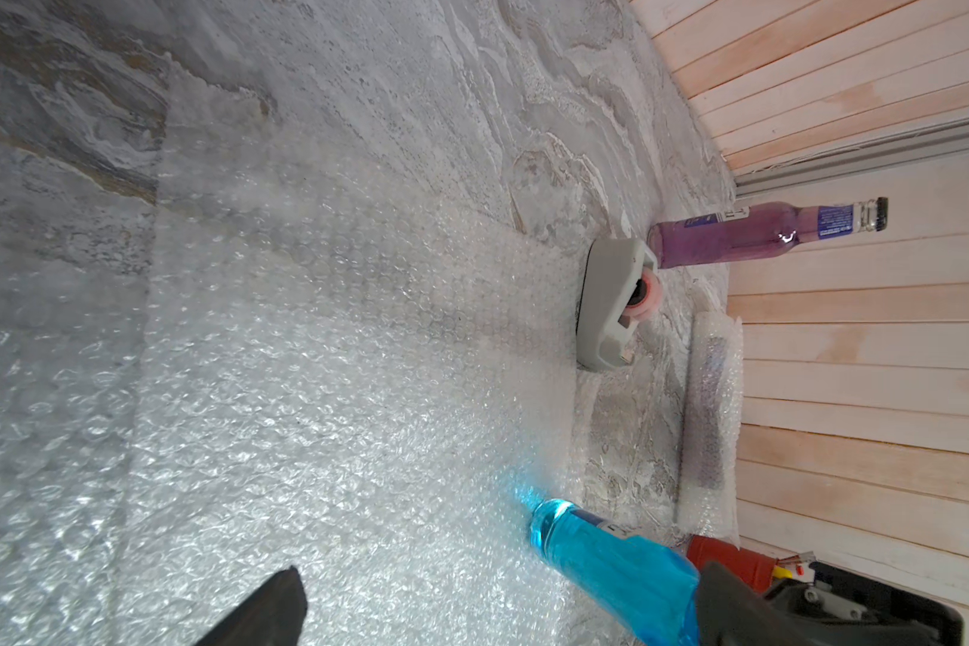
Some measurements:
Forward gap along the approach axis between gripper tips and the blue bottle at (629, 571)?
11.3 centimeters.
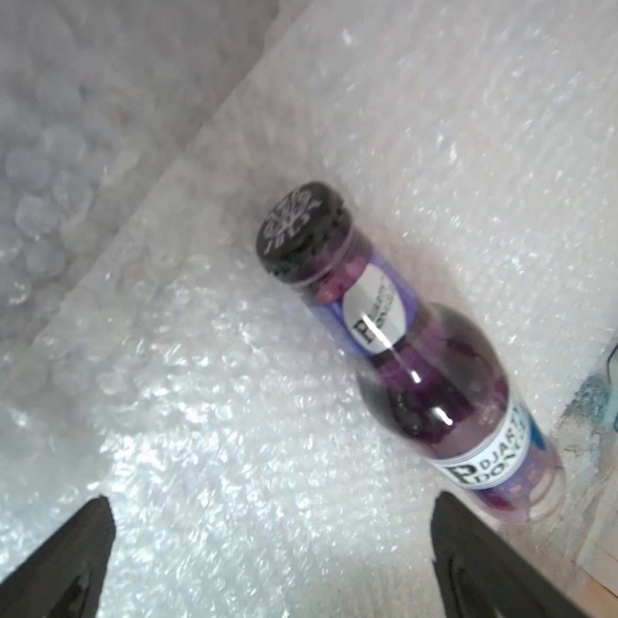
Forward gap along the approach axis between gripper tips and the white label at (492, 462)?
4.1 centimeters.
